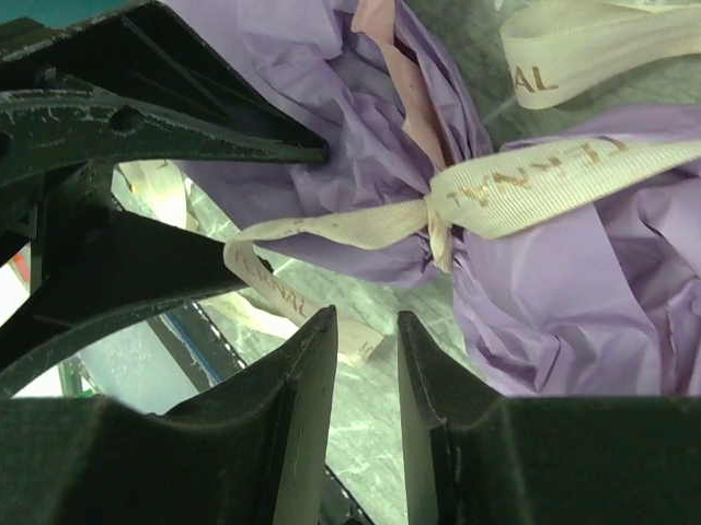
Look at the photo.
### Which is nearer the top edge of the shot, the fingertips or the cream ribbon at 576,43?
the cream ribbon at 576,43

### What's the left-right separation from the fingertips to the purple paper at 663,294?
9.1 cm right

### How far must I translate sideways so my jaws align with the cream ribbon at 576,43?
6.3 cm right

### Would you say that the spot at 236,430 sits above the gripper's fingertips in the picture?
no

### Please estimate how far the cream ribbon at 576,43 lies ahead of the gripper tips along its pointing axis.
about 5.9 cm

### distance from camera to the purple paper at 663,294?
about 14.4 cm

